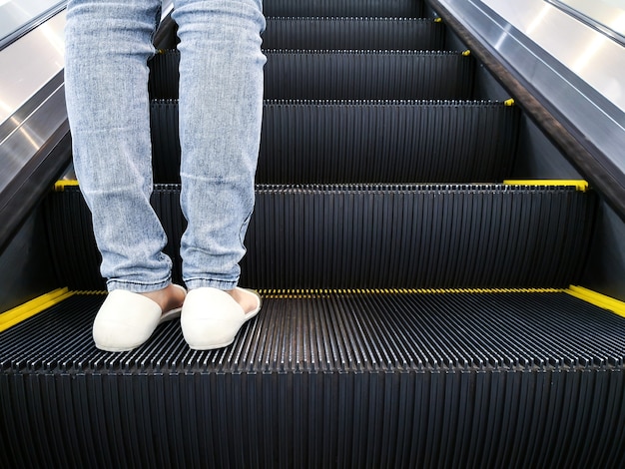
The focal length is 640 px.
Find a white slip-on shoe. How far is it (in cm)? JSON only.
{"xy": [128, 320], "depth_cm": 96.3}
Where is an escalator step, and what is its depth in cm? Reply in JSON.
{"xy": [373, 236], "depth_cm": 127.8}
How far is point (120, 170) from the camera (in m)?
0.933
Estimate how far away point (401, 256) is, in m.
1.289
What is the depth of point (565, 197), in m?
1.269
